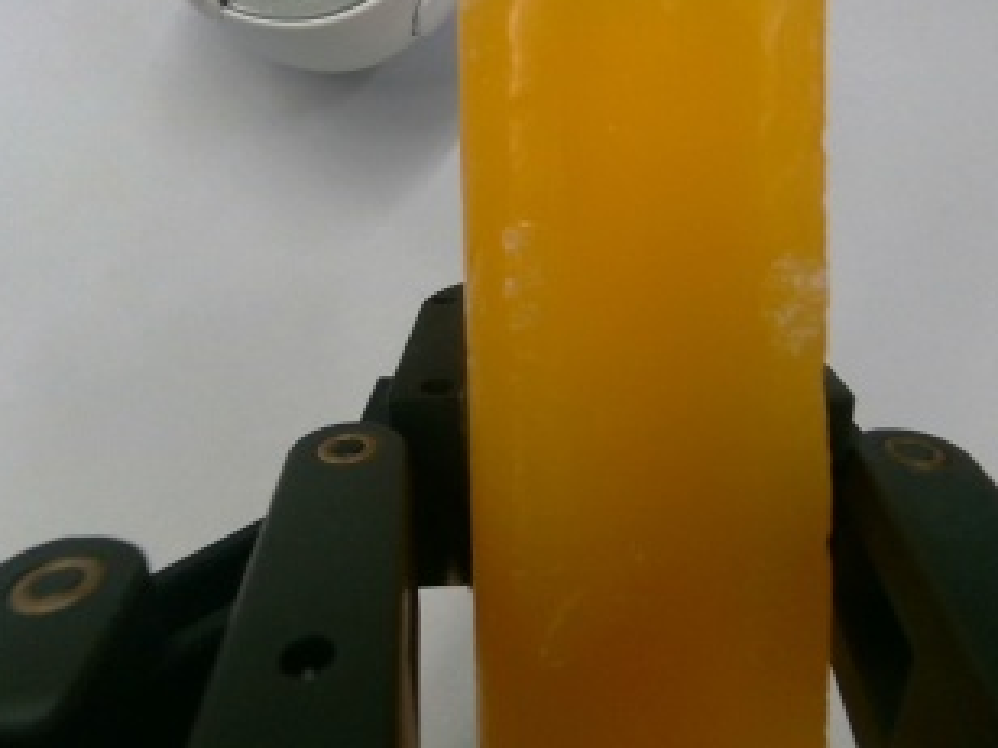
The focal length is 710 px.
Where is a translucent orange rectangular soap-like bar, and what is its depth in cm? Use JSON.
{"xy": [646, 76], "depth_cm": 6.9}
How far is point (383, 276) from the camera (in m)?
0.21
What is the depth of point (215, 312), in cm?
20.4
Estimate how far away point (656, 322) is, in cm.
7.1
